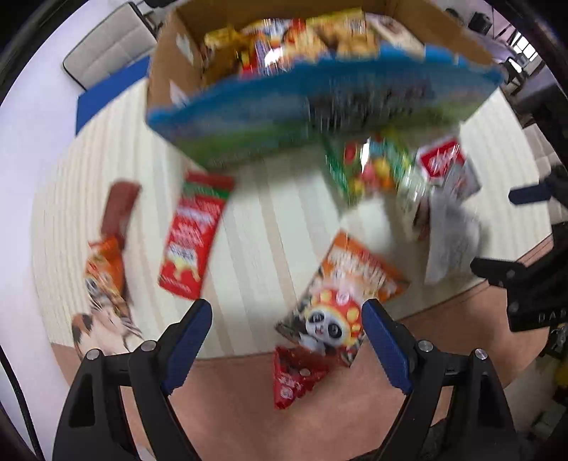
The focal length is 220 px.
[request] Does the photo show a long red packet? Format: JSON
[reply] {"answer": true}
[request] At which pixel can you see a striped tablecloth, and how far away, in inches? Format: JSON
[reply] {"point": [256, 227], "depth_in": 8.7}
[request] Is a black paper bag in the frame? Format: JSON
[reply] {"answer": false}
